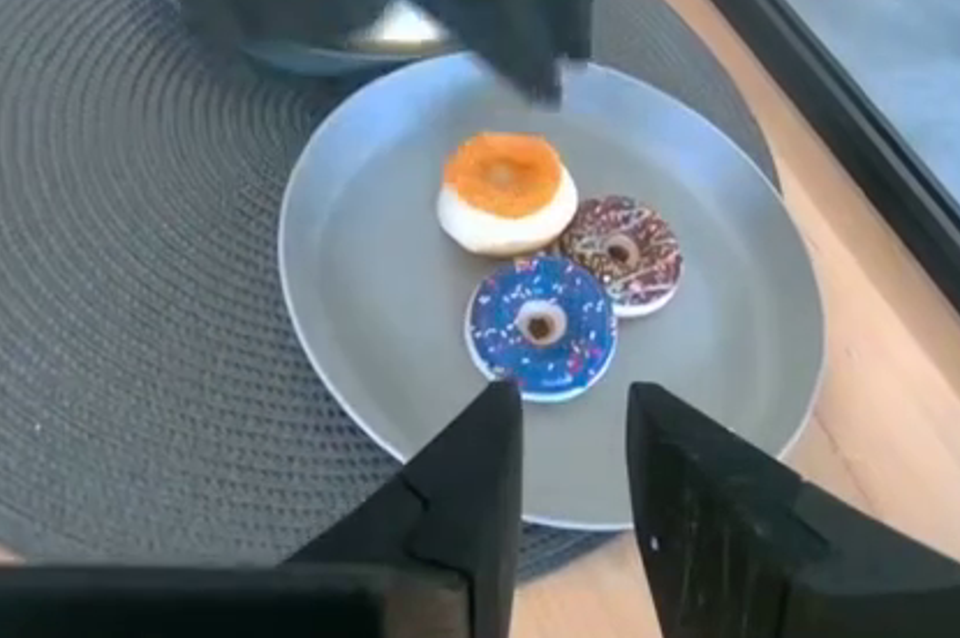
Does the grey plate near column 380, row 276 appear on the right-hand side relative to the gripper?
No.
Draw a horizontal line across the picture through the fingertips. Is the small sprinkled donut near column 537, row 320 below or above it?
Above.
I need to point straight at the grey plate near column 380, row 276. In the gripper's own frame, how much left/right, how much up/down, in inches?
Left: 2.0 in; down: 1.0 in.
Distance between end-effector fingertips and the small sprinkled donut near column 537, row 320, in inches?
5.2 in.
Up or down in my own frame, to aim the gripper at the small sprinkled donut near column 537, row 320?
Down.
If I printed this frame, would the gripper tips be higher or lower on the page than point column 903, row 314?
Lower.
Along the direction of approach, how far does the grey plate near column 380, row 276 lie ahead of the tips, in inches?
5.9 in.
